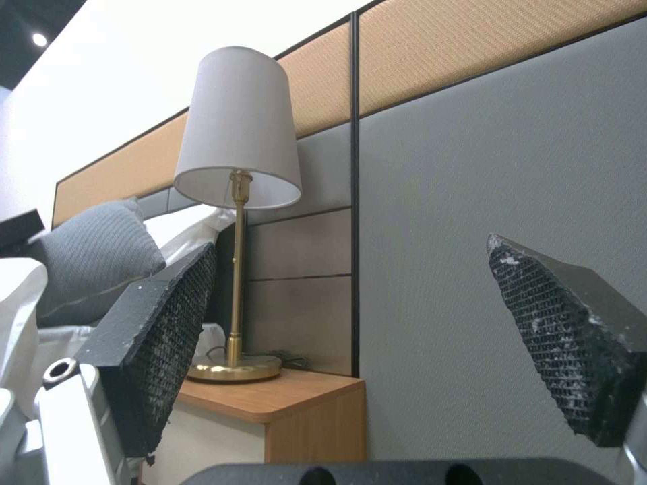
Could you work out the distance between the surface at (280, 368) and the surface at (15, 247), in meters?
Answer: Measured in 3D, the distance from the surface at (280, 368) to the surface at (15, 247) is 0.528 metres.
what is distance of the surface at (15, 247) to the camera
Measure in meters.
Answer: Measured from the camera, the surface at (15, 247) is 0.601 metres away.
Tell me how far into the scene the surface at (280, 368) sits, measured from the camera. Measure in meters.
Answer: The camera is separated from the surface at (280, 368) by 0.712 metres.
